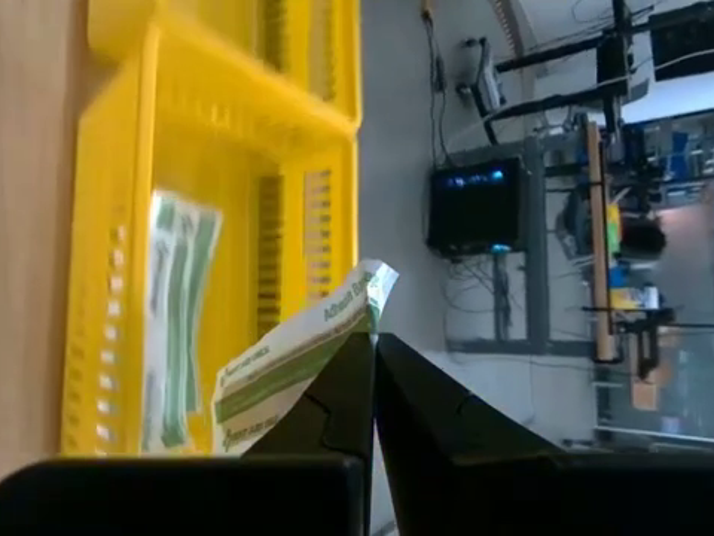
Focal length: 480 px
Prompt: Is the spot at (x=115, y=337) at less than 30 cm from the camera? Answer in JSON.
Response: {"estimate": true}

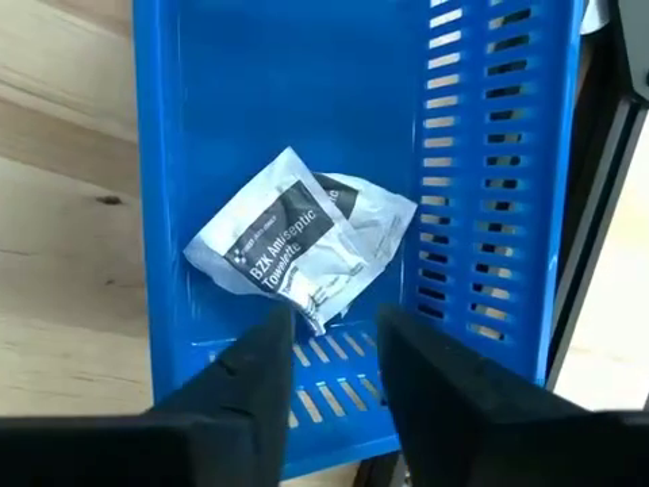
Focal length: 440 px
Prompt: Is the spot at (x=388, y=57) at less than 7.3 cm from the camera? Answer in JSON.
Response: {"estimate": false}

